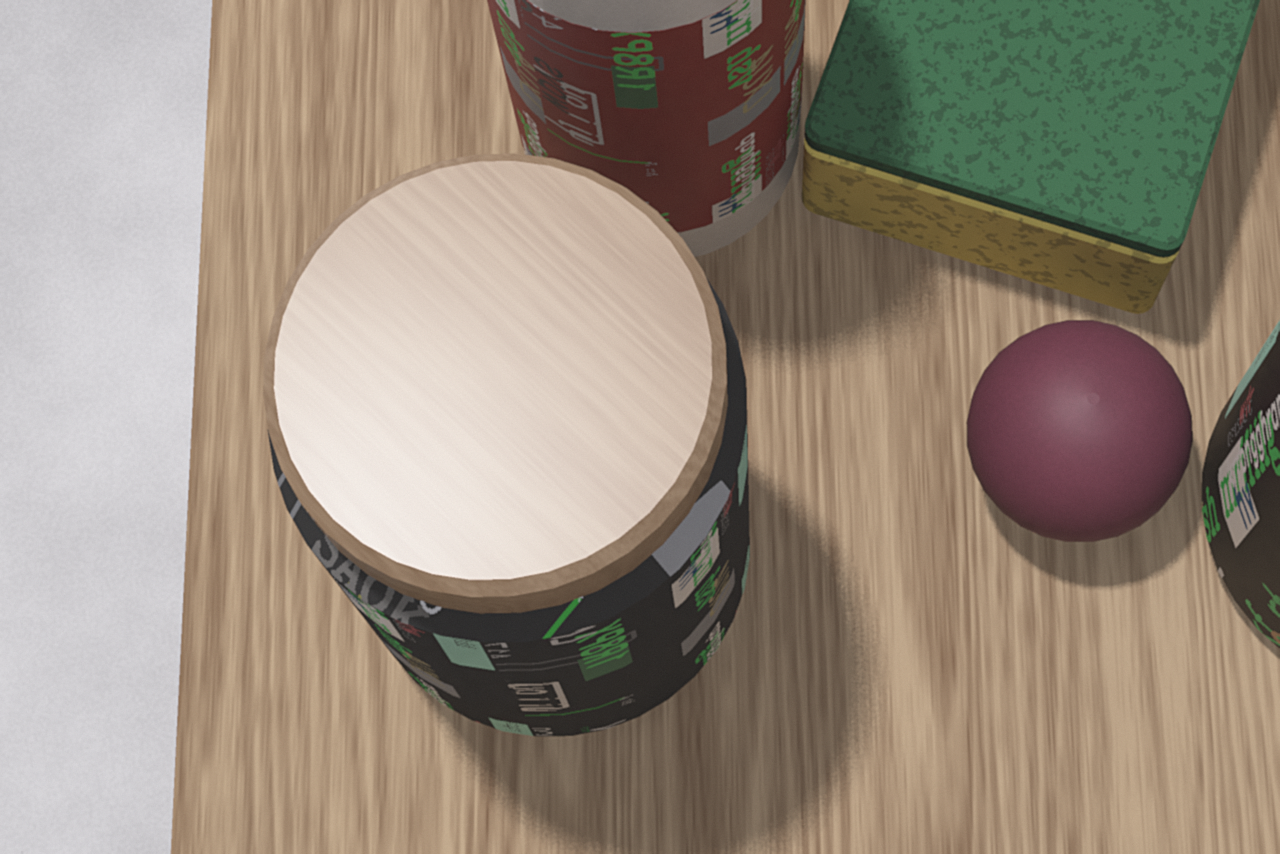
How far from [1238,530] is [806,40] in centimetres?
13.2

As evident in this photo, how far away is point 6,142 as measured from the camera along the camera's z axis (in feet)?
1.579

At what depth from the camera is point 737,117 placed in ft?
1.345

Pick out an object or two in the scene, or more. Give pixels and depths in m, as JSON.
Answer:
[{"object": "ball", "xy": [1079, 431], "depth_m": 0.411}]

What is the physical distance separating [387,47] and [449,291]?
14.9 cm

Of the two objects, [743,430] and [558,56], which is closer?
[743,430]

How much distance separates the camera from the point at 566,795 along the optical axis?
0.437 metres

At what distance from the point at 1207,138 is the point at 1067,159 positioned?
0.025 meters

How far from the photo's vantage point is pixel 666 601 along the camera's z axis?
0.364 m

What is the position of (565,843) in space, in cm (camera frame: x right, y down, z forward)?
(-1.3, 7.5, 43.4)

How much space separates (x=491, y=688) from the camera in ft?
1.278

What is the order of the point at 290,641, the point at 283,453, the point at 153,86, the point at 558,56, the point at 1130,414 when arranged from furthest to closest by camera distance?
the point at 153,86, the point at 290,641, the point at 1130,414, the point at 558,56, the point at 283,453

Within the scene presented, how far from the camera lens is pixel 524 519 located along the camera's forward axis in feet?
1.097

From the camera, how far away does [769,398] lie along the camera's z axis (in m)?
0.456

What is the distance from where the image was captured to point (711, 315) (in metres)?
0.342

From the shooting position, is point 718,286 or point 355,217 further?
point 718,286

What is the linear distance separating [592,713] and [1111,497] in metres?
0.097

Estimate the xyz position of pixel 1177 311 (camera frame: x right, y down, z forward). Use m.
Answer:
(0.102, -0.022, 0.457)
